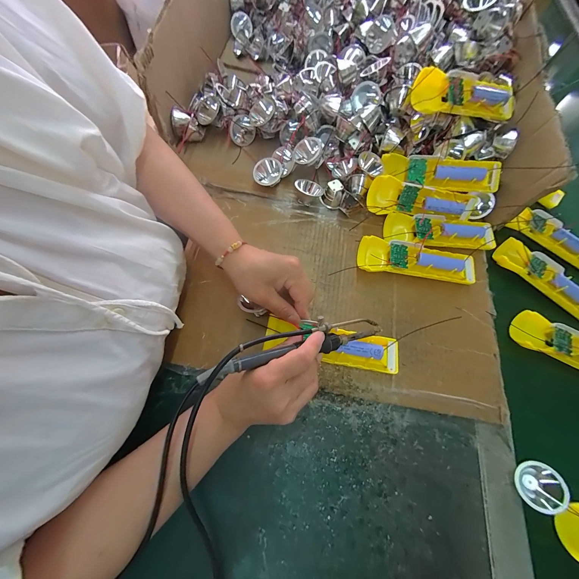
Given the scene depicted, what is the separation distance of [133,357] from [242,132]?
367mm

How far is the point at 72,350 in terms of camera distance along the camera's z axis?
0.175 meters

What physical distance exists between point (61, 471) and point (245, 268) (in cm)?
20.7

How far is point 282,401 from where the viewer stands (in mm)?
231

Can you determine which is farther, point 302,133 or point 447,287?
point 302,133

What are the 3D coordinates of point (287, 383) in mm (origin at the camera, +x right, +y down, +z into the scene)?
(-2, 85, 237)

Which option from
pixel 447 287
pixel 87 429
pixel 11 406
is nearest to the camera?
pixel 11 406

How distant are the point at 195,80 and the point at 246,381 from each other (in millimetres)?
479

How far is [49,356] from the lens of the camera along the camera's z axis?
0.164m

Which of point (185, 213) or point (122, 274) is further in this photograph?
point (185, 213)

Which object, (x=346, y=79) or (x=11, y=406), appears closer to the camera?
(x=11, y=406)

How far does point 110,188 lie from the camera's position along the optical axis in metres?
0.214

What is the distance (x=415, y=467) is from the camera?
0.918 feet

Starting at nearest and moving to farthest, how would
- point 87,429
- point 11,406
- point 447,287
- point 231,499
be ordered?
point 11,406 < point 87,429 < point 231,499 < point 447,287

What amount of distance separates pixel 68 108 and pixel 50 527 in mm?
285

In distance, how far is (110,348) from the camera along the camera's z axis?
0.198m

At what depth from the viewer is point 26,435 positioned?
153mm

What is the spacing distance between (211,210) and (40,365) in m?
0.202

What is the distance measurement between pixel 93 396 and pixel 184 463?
0.096 m

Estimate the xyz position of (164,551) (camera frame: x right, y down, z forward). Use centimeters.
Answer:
(-13.6, 28.5, 28.3)

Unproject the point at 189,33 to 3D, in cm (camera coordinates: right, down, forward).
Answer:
(-15.0, -38.6, 39.2)

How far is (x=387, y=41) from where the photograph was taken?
0.405 m

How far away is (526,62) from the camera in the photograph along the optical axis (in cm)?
36.4
